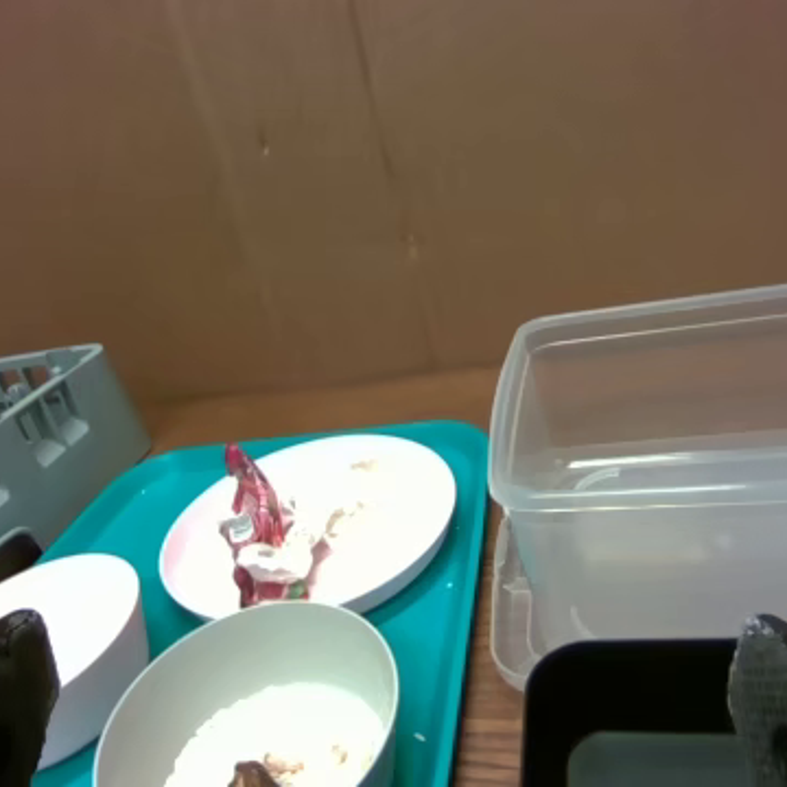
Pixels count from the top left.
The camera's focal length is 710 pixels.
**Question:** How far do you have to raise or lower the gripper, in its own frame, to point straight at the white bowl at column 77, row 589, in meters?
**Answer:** Down 0.192 meters.

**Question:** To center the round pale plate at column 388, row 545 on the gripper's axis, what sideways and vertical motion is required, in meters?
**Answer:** Left 0.003 meters, down 0.189 meters.

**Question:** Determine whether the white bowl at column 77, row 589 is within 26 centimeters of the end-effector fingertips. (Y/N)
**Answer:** N.

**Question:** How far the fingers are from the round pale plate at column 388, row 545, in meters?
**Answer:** 0.335 meters.

